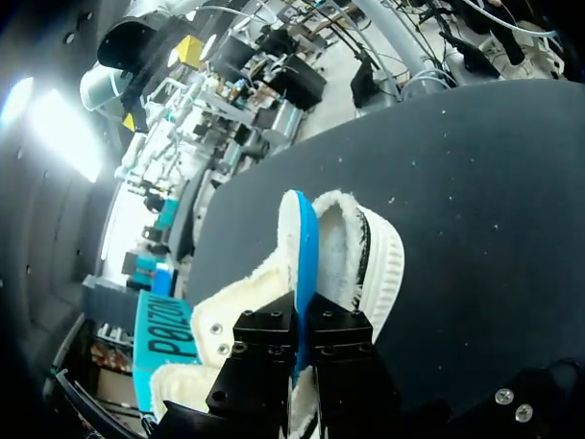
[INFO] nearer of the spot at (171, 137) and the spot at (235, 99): the spot at (171, 137)
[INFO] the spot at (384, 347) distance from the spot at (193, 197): 50.1 in
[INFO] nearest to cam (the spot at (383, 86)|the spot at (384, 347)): the spot at (384, 347)
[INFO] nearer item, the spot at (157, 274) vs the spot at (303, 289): the spot at (303, 289)
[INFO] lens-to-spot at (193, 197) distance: 45.7 in
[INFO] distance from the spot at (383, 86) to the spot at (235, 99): 74.9 in
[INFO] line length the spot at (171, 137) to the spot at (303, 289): 86.9 in
